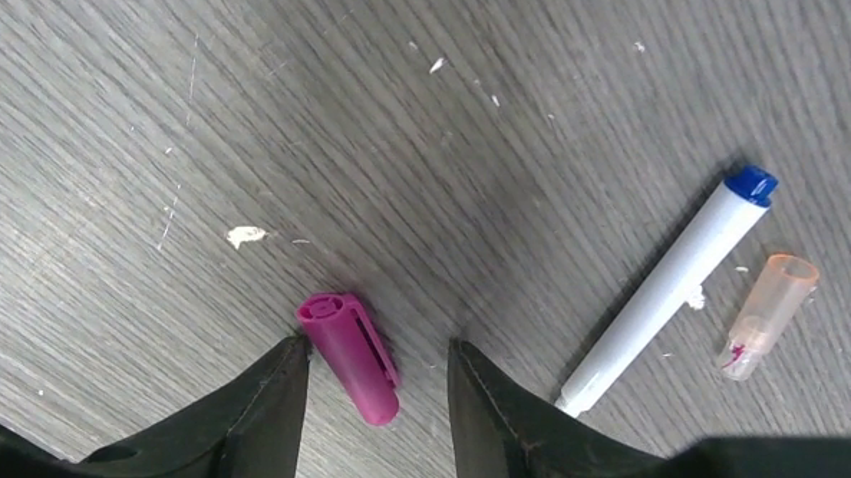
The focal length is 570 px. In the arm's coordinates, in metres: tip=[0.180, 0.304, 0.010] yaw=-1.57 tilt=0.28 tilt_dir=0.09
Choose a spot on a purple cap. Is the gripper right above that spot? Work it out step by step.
Purple cap: pixel (336, 323)
Where the gripper would land: (375, 348)
Offset right in the picture ≈ -0.009 m
Offset up in the picture ≈ 0.014 m
Picture right, in the arm's axes = (cos(yaw), sin(yaw)) = (cos(-1.57), sin(-1.57)) = (0.001, -1.000)
Picture up, in the arm's axes = (-sin(yaw), cos(yaw)) = (1.000, 0.001)
Move = offset right × picture right + offset up × picture up = -0.009 × (0.001, -1.000) + 0.014 × (1.000, 0.001) = (0.014, 0.009) m
Goal = tip + move = (0.180, 0.304) + (0.014, 0.009) = (0.194, 0.313) m
Length of the move = √(0.014² + 0.009²) = 0.017 m
Lined up (within 0.02 m)? 0.017 < 0.02, so yes
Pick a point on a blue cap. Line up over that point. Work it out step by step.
Blue cap: pixel (754, 184)
Where the gripper would land: (375, 348)
Offset right in the picture ≈ 0.076 m
Offset up in the picture ≈ 0.052 m
Picture right, in the arm's axes = (cos(yaw), sin(yaw)) = (cos(-1.57), sin(-1.57)) = (0.001, -1.000)
Picture up, in the arm's axes = (-sin(yaw), cos(yaw)) = (1.000, 0.001)
Move = offset right × picture right + offset up × picture up = 0.076 × (0.001, -1.000) + 0.052 × (1.000, 0.001) = (0.052, -0.076) m
Goal = tip + move = (0.180, 0.304) + (0.052, -0.076) = (0.232, 0.228) m
Length of the move = √(0.052² + (-0.076)²) = 0.092 m
Already lined up (within 0.02 m)? 0.092 ≥ 0.02, so no
